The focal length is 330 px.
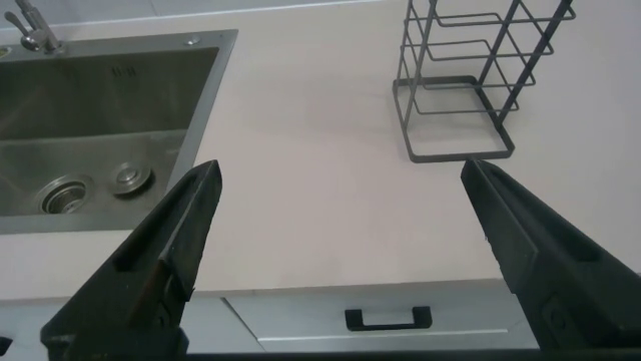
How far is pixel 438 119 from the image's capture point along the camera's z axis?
1.379 feet

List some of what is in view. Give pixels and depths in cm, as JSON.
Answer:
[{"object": "rack", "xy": [456, 90], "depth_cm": 46.0}, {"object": "drawer handle", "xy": [389, 327], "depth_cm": 39.8}, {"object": "sink", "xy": [100, 119], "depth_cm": 70.4}]

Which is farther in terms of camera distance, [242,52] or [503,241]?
[242,52]

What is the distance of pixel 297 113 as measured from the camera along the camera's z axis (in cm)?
45.0

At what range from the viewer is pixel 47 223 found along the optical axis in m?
0.354

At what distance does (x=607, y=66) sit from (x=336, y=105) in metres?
0.427

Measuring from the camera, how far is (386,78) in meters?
0.493

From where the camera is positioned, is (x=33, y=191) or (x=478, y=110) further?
(x=33, y=191)

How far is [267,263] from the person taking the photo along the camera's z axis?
30.8 cm

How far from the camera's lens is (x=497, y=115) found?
16.36 inches

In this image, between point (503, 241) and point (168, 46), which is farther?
point (168, 46)

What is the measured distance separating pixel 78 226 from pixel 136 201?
291mm

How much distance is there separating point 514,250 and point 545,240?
0.035ft

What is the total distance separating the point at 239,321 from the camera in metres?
0.397

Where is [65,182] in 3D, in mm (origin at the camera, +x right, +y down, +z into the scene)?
(-523, -8, 666)

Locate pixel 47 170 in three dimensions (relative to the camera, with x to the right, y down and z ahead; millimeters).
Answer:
(-581, -31, 689)

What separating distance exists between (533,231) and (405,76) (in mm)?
440

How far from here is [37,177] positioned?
680 mm
